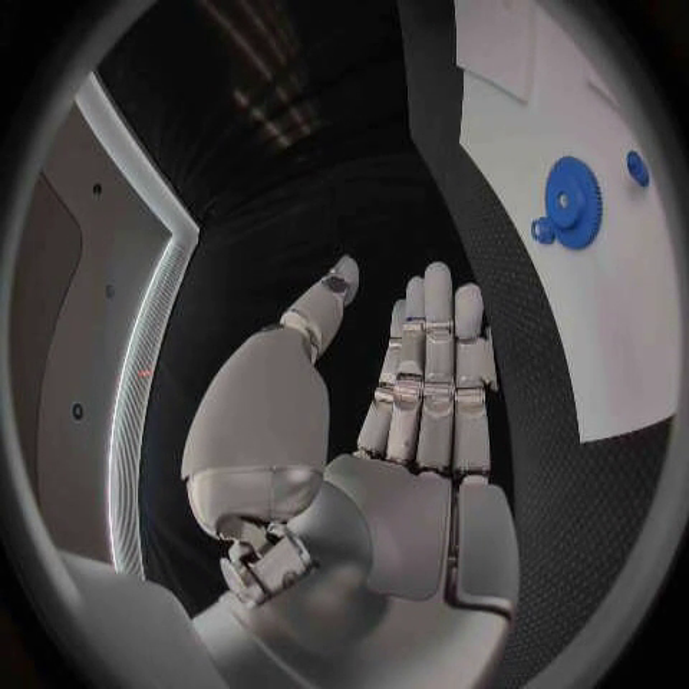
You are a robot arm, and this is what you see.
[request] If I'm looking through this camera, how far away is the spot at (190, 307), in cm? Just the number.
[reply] 119.9
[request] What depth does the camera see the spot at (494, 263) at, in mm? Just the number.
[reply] 228
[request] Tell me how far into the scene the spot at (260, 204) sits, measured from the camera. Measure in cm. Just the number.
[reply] 121.9
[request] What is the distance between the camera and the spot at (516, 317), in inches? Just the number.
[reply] 7.7
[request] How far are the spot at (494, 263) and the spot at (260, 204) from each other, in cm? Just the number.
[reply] 150.0
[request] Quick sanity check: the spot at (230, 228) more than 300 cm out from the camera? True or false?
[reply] False.
